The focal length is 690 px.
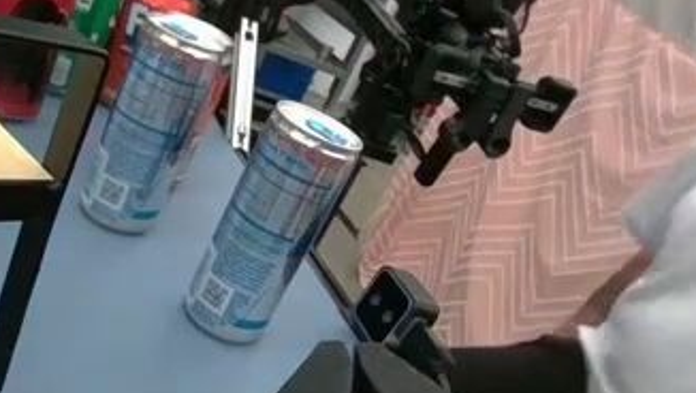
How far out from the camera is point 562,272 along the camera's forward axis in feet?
8.06

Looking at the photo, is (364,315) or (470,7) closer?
(364,315)

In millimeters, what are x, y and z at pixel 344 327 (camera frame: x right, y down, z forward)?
(-4, 105, 548)

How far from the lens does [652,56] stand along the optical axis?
2.48m

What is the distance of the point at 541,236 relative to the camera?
2.55 metres

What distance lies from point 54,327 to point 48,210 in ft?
0.70

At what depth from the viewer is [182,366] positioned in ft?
1.33

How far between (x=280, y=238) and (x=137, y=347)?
109 mm

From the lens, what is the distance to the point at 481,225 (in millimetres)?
2732

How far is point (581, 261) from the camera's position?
2.42m

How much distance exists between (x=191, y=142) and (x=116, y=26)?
21.9cm

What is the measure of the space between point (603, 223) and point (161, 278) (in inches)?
85.32

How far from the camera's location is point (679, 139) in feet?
7.62

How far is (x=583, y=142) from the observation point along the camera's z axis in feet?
8.36

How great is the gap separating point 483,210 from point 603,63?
671 millimetres

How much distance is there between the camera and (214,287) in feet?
1.34

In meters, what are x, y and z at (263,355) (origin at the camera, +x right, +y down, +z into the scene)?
(-0.059, 0.109, 0.464)

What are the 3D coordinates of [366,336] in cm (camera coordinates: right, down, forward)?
(1.2, 10.2, 49.8)

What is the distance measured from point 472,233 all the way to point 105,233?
2355 mm

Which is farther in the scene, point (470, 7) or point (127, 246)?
point (470, 7)
